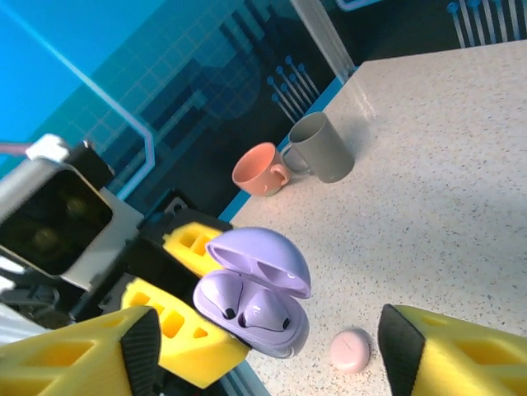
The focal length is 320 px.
<question>Tell me how far the end effector's fingertips are from the earbud @ column 264, row 313. (Unit: cm)</question>
<answer>Approximately 2.2cm.</answer>
<question>Straight-line distance, gripper fingertips to the case @ column 257, row 255 (cm)?</question>
<answer>About 2.8cm straight-line.</answer>
